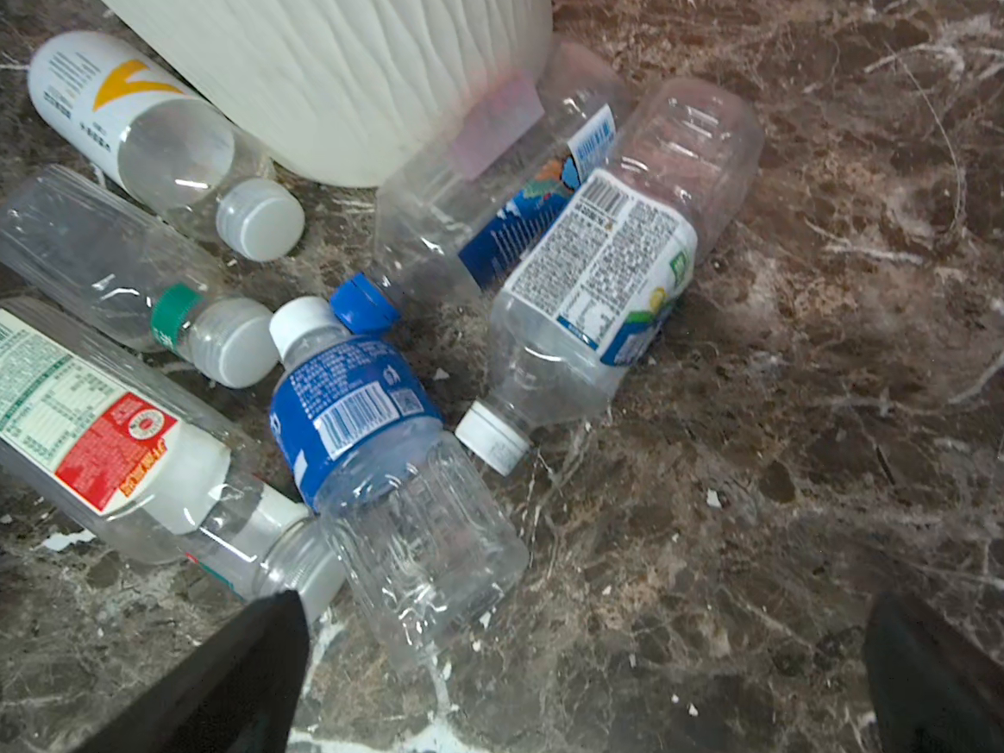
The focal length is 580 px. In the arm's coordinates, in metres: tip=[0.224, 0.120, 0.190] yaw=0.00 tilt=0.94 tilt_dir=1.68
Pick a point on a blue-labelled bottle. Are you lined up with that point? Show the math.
Blue-labelled bottle: at (418, 529)
Spot straight below the gripper: (632, 615)
Error right in the picture ≈ -0.079 m
Error up in the picture ≈ 0.029 m
Picture right, in the arm's axes = (cos(yaw), sin(yaw)) = (cos(0.00), sin(0.00)) = (1.000, 0.000)
Picture up, in the arm's axes = (-sin(yaw), cos(yaw)) = (0.000, 1.000)
Move = error right · picture right + error up · picture up = -0.079 · (1.000, 0.000) + 0.029 · (0.000, 1.000) = (-0.079, 0.029) m
New position = tip + move = (0.224, 0.120) + (-0.079, 0.029) = (0.145, 0.149) m
Length of the move = √((-0.079)² + 0.029²) = 0.084 m
Lined up (within 0.02 m)? 0.084 ≥ 0.02, so no
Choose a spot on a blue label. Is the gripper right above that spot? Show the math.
Blue label: at (349, 392)
Spot straight below the gripper: (632, 615)
Error right in the picture ≈ -0.113 m
Error up in the picture ≈ 0.079 m
Picture right, in the arm's axes = (cos(yaw), sin(yaw)) = (cos(0.00), sin(0.00)) = (1.000, 0.000)
Picture up, in the arm's axes = (-sin(yaw), cos(yaw)) = (0.000, 1.000)
Move = error right · picture right + error up · picture up = -0.113 · (1.000, 0.000) + 0.079 · (0.000, 1.000) = (-0.113, 0.079) m
New position = tip + move = (0.224, 0.120) + (-0.113, 0.079) = (0.111, 0.199) m
Length of the move = √((-0.113)² + 0.079²) = 0.138 m
Lined up (within 0.02 m)? 0.138 ≥ 0.02, so no
